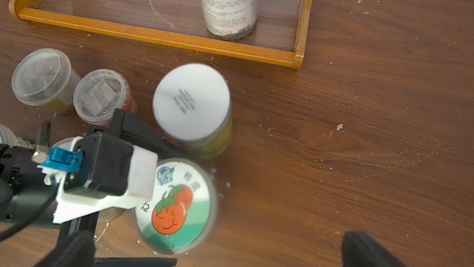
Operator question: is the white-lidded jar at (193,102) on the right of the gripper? No
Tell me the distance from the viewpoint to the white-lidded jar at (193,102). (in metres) ~0.296 meters
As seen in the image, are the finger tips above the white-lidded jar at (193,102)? No
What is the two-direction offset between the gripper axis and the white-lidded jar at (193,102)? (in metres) Left: 0.016 meters and down: 0.052 meters
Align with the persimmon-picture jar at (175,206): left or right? Left
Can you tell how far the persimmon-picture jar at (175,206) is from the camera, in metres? ~0.264 meters
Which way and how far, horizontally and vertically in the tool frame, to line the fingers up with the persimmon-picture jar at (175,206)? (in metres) Left: 0.032 meters and down: 0.122 meters
